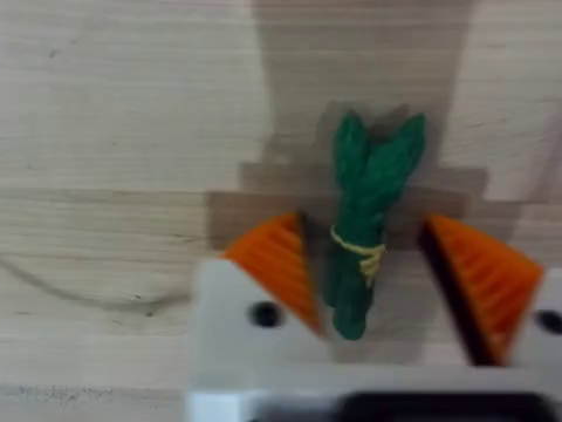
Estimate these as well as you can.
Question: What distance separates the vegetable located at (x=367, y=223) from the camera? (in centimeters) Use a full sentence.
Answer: The vegetable located at (x=367, y=223) lies at roughly 17 cm from the camera.

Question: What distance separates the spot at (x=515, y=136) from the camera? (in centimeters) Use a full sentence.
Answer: The spot at (x=515, y=136) lies at roughly 18 cm from the camera.

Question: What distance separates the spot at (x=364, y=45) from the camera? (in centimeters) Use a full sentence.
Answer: The spot at (x=364, y=45) lies at roughly 16 cm from the camera.

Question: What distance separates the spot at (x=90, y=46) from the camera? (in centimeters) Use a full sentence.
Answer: The spot at (x=90, y=46) lies at roughly 16 cm from the camera.

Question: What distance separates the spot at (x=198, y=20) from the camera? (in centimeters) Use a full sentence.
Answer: The spot at (x=198, y=20) lies at roughly 15 cm from the camera.

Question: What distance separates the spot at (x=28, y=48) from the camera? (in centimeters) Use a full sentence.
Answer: The spot at (x=28, y=48) lies at roughly 16 cm from the camera.

